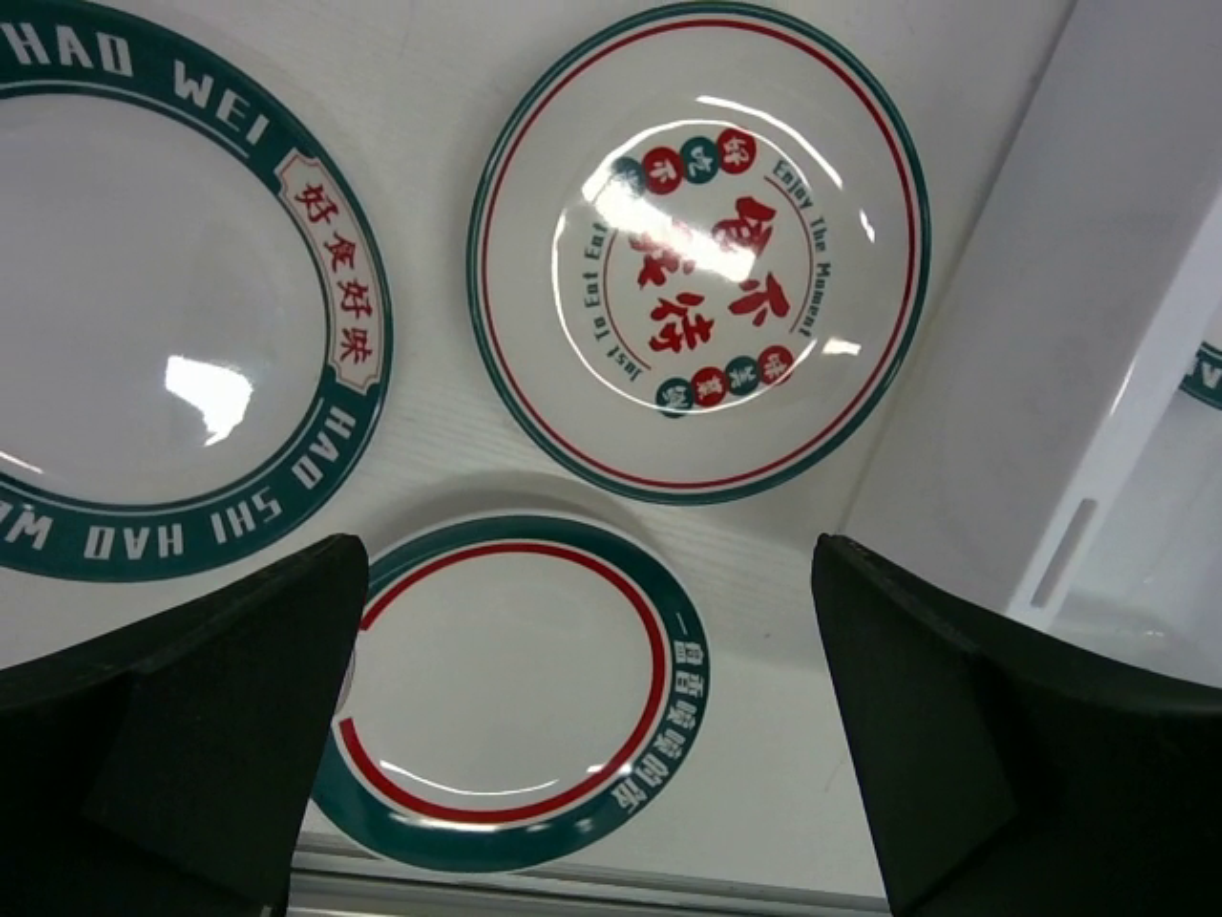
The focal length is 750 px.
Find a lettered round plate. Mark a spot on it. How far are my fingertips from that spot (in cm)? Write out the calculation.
Where the fingertips would meet: pixel (587, 550), depth ≈ 14.9 cm
Lettered round plate: pixel (197, 316), depth ≈ 27.5 cm
Forward = object depth - fingertip depth = 27.5 - 14.9 = 12.6 cm
Right of the fingertips ≈ -15.0 cm
Down from the fingertips ≈ -7.3 cm
Straight-line distance = sqrt(forward^2 + right^2 + down^2) = sqrt(12.6^2 + (-15.0)^2 + (-7.3)^2) = 20.9 cm
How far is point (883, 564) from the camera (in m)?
0.123
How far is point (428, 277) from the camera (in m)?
0.293
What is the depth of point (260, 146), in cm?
25.6
